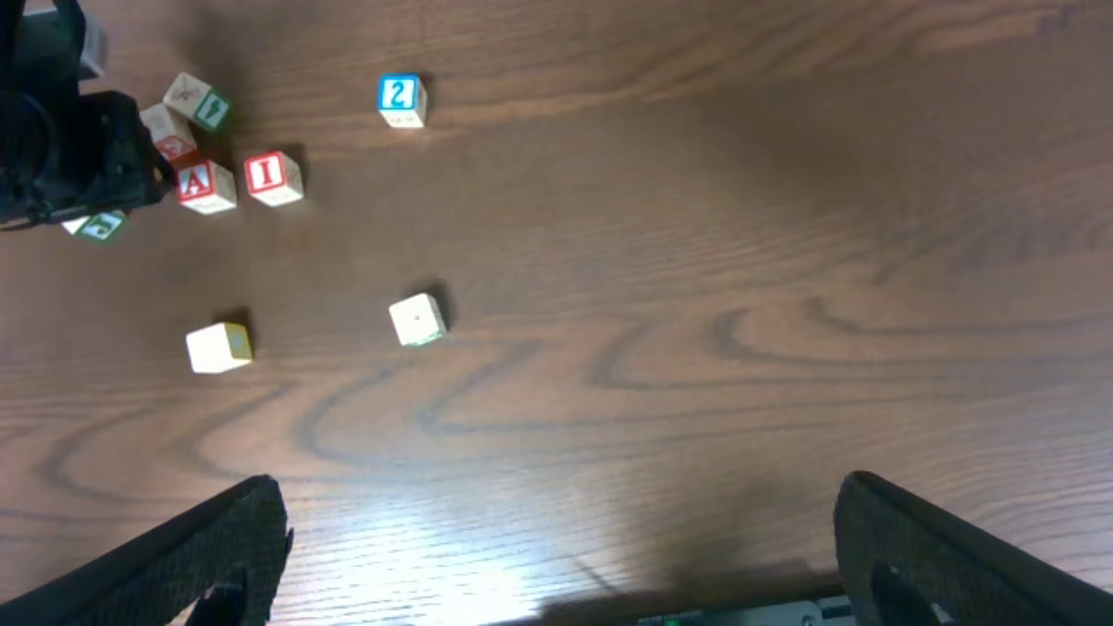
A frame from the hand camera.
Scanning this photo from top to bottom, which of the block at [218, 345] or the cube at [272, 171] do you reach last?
the block
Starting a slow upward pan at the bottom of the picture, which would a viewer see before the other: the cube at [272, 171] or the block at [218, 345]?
the block
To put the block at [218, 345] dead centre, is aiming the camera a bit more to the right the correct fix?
no
